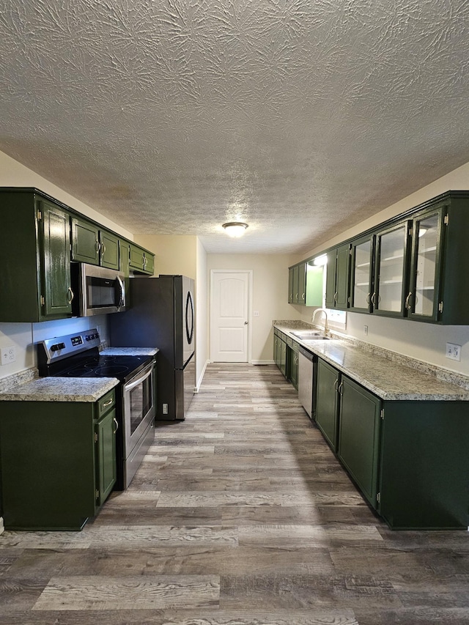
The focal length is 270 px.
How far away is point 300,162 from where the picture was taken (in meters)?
1.91

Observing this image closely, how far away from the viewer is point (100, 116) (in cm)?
143

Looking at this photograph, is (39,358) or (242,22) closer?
(242,22)

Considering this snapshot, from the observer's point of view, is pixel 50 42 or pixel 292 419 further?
pixel 292 419

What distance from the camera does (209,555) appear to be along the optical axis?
5.34 feet

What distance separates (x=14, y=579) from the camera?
58.7 inches

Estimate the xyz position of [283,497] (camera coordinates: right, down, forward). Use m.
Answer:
(0.38, 1.42, 2.09)

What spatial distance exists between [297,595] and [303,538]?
346mm

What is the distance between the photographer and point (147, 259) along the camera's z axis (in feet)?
12.5

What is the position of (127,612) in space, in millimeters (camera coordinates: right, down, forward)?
(-523, 1461, 1333)

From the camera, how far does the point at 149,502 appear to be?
80.4 inches

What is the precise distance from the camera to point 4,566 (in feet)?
5.13

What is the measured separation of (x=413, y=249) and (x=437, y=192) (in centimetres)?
58

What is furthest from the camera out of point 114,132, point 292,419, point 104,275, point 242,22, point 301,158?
point 292,419

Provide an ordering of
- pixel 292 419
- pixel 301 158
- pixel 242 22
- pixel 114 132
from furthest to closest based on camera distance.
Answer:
pixel 292 419
pixel 301 158
pixel 114 132
pixel 242 22

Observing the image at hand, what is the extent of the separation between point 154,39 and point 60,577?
259 cm

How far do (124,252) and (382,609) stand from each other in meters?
3.32

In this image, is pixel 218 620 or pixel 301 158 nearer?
pixel 218 620

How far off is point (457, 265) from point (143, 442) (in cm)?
283

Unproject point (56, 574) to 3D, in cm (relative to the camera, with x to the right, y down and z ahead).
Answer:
(-98, 145, 151)

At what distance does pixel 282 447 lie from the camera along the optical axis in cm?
280

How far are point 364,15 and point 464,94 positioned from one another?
28.2 inches

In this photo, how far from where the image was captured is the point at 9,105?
52.6 inches
